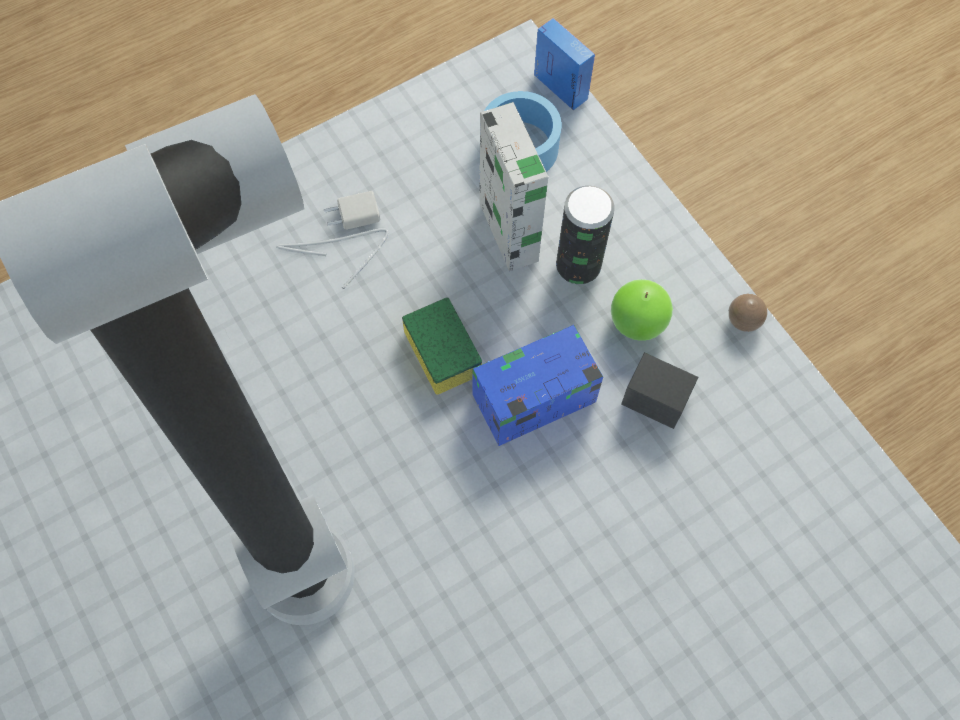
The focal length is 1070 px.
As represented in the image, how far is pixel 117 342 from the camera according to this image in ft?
1.945

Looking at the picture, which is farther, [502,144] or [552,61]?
[552,61]

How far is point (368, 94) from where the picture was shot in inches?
82.79

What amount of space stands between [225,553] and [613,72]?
4.537 ft

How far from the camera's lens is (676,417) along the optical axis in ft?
3.732

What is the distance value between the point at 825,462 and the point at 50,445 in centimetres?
83.7

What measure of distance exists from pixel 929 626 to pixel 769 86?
1317 mm

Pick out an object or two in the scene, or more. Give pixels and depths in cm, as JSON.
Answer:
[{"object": "box", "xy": [563, 64], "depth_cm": 128.3}]

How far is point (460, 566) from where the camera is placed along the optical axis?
1106 mm

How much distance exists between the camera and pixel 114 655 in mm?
1069

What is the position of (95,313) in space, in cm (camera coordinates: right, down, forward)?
(-19.4, -2.4, 54.1)

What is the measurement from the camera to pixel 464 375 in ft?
3.829

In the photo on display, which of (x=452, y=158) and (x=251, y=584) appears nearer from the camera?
(x=251, y=584)

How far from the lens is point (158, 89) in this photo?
2.105 meters

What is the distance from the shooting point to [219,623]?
1.082 m

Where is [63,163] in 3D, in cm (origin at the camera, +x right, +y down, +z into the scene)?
(-79.3, -37.4, 203.5)

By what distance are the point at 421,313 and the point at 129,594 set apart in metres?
0.422

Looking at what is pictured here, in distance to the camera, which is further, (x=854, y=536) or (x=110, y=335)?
(x=854, y=536)
